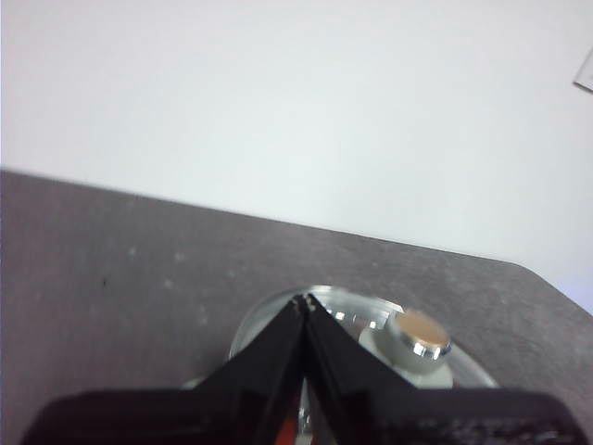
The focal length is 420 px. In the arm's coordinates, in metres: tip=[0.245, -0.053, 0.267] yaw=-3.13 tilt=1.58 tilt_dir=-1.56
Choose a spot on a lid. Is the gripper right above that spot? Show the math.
Lid: pixel (347, 307)
Where the gripper would land: below the image
Offset right in the image ~ 0.088 m
Offset up in the image ~ 0.231 m
Image right, in the arm's axes = (cos(yaw), sin(yaw)) = (cos(-3.13), sin(-3.13)) = (-1.000, -0.012)
Image up, in the arm's axes = (-sin(yaw), cos(yaw)) = (0.012, -1.000)
Move = offset right * image right + offset up * image up = 0.088 * (-1.000, -0.012) + 0.231 * (0.012, -1.000) = (-0.085, -0.232) m
Goal = tip + move = (0.245, -0.053) + (-0.085, -0.232) = (0.160, -0.285) m
Distance to move = sqrt((-0.085)**2 + (-0.232)**2) = 0.247 m
Lined up (within 0.02 m)? 0.247 >= 0.02, so no
